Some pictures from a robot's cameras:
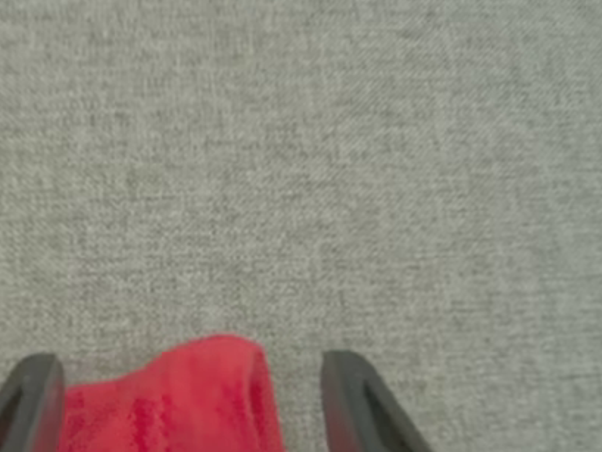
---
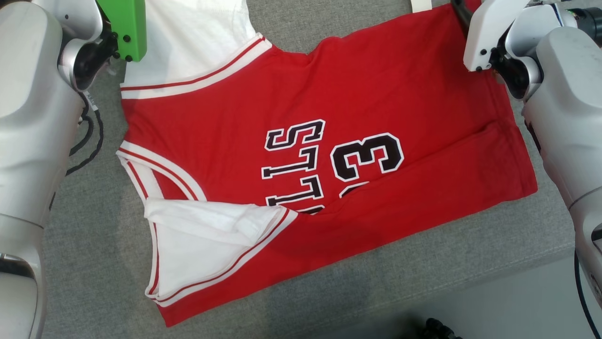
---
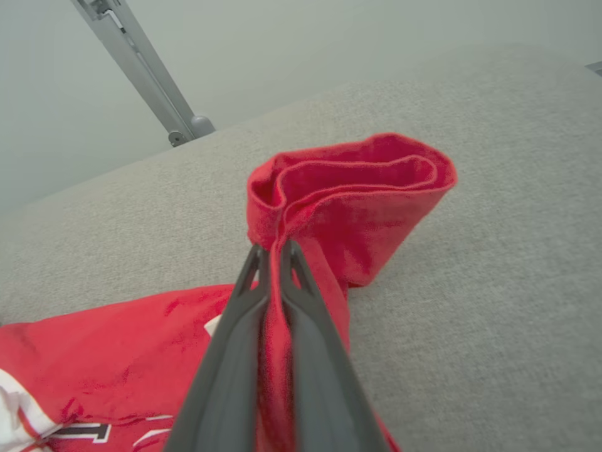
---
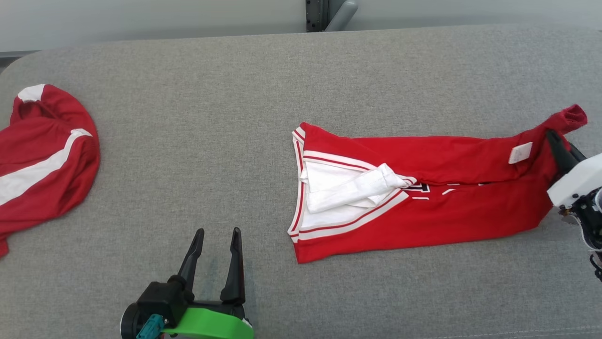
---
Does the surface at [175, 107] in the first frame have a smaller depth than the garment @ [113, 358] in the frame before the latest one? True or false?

true

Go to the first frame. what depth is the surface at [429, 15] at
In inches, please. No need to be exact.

6 inches

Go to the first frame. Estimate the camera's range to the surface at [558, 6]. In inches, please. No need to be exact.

7 inches

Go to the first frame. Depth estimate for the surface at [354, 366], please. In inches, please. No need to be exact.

4 inches

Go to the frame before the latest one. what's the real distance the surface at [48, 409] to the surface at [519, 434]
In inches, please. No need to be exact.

10 inches

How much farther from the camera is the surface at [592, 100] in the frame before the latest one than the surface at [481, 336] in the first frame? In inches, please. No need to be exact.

5 inches

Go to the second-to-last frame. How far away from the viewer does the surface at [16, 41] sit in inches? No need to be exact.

18 inches

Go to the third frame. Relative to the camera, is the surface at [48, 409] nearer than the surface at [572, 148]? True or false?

true

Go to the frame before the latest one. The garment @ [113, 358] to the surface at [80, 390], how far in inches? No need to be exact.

1 inch

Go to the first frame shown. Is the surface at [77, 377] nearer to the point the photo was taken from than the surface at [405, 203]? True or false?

true

